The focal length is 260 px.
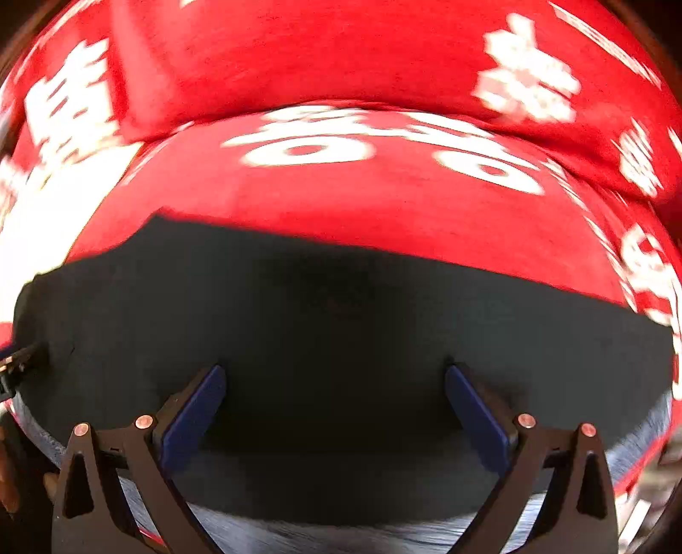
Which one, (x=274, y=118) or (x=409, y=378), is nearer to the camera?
(x=409, y=378)

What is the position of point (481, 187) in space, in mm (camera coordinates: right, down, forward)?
(134, -87, 214)

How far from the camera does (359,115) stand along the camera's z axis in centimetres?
30.0

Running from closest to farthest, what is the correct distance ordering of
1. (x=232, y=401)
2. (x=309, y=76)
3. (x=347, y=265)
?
(x=232, y=401) → (x=347, y=265) → (x=309, y=76)

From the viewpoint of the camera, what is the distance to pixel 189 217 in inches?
7.63

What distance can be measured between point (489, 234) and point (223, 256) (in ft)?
0.618

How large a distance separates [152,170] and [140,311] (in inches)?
9.83

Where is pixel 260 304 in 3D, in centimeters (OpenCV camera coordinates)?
(-4.1, 1.4, 12.9)

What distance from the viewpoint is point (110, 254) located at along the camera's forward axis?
14.7 cm

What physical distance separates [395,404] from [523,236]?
0.571ft

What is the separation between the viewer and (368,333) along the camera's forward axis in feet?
0.407

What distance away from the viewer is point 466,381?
0.304 ft

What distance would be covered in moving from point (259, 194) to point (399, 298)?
0.145m

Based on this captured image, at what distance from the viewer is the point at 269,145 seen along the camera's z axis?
25.4 centimetres

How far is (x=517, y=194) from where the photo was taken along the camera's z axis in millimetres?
214

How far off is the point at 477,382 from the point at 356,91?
364mm

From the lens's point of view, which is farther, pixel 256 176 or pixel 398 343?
pixel 256 176

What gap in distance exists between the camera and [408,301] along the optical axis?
0.131 meters

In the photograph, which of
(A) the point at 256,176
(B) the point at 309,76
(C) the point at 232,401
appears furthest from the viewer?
(B) the point at 309,76

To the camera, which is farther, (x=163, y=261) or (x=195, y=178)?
(x=195, y=178)

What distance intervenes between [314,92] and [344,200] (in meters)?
0.230

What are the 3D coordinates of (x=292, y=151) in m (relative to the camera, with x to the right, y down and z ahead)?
(-0.049, -0.129, 0.242)

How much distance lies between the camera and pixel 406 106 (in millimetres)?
310
